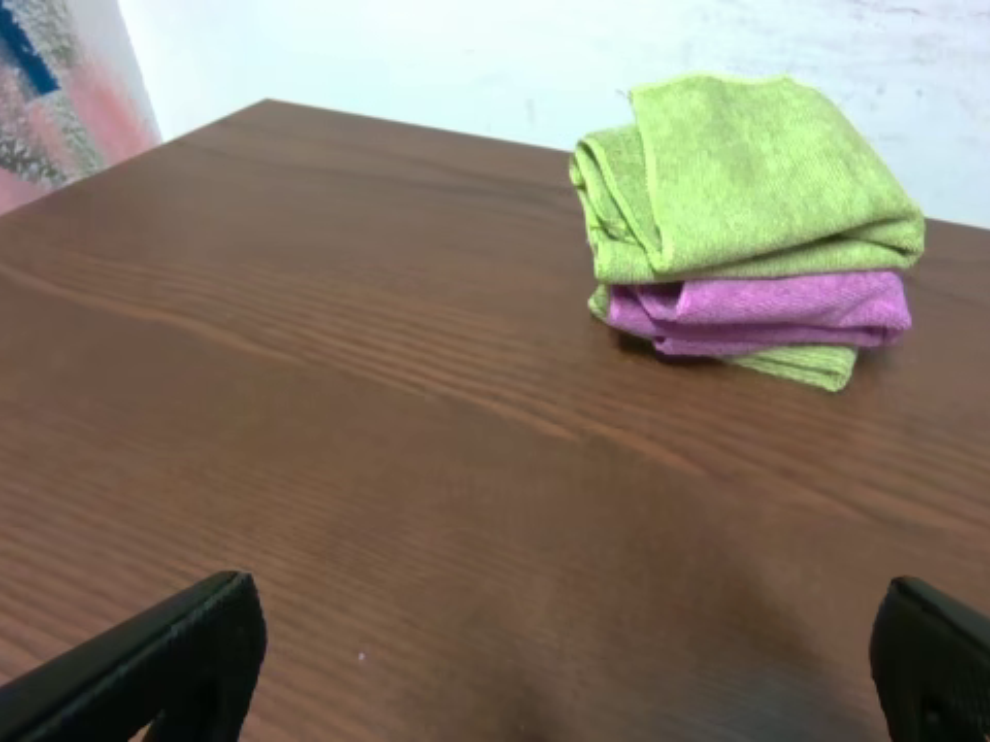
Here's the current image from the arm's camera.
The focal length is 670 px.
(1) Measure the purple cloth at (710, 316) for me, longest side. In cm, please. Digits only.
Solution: 14.9
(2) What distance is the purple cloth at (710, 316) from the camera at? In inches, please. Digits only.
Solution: 12.7
